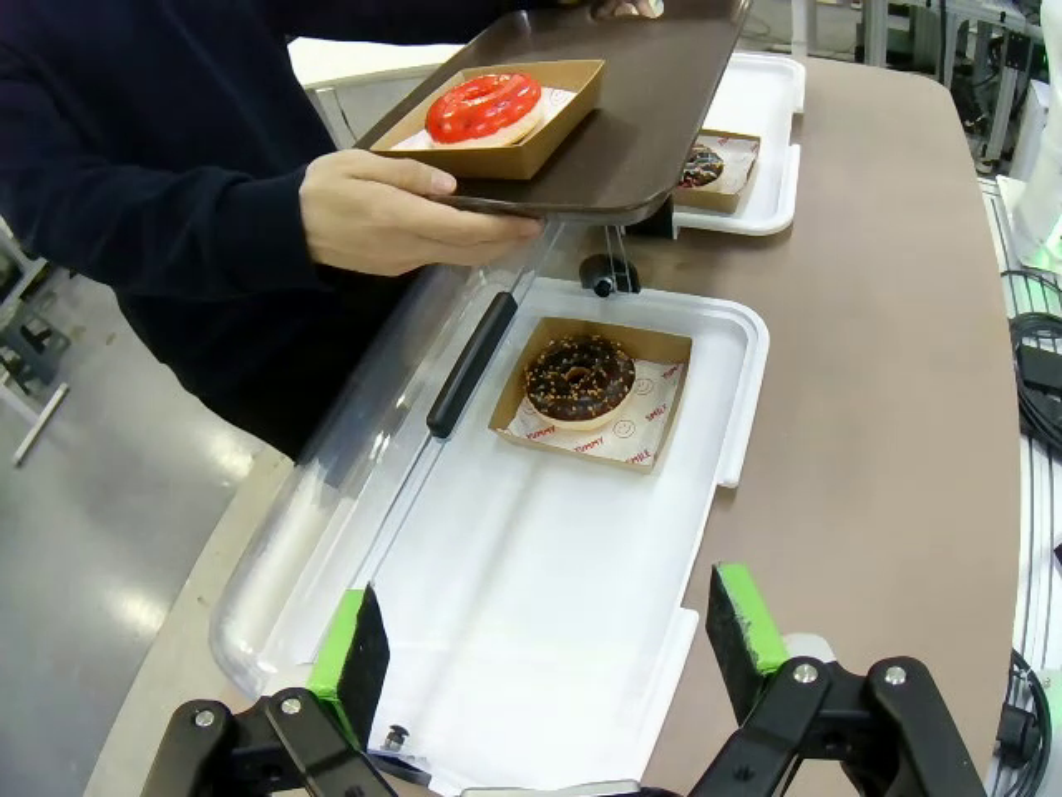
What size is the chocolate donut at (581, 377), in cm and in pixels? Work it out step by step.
True size ≈ 9.0 cm
Opposite edges: (526, 379), (634, 379)
Apparent size = 634 − 526 = 108 px
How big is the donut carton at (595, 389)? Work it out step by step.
True size ≈ 14.6 cm
Opposite edges: (513, 371), (678, 408)
Apparent size = √((678 − 513)² + (408 − 371)²) = 169 px
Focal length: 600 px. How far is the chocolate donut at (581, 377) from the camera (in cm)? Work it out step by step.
Distance from the camera = focal length × true size / apparent size = 600 × 9.0 / 108 = 50.0 cm
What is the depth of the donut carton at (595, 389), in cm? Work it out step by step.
Distance from the camera = focal length × true size / apparent size = 600 × 14.6 / 169 = 51.8 cm
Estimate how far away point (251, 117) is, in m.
0.469
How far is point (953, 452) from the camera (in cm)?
41.3
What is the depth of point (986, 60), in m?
1.671
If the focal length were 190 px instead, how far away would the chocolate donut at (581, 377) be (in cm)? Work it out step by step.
Distance from the camera = focal length × true size / apparent size = 190 × 9.0 / 108 = 15.8 cm
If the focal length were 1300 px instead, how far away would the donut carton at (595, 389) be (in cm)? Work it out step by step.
Distance from the camera = focal length × true size / apparent size = 1300 × 14.6 / 169 = 112.3 cm
